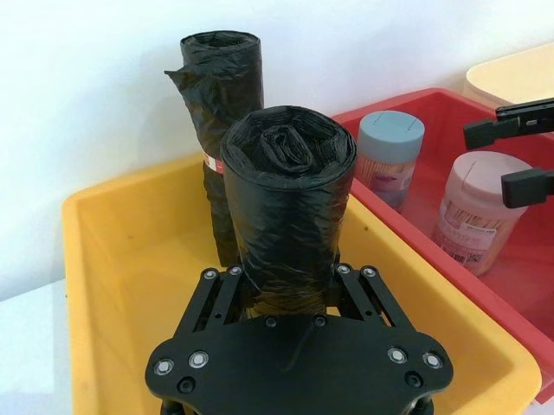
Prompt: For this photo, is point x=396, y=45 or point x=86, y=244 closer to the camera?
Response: Point x=86, y=244.

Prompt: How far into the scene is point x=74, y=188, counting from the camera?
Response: 10.1 in.

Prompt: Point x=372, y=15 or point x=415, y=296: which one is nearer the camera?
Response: Point x=415, y=296.

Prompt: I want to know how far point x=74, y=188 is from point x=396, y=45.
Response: 12.0 in.

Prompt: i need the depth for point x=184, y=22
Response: 8.6 in.

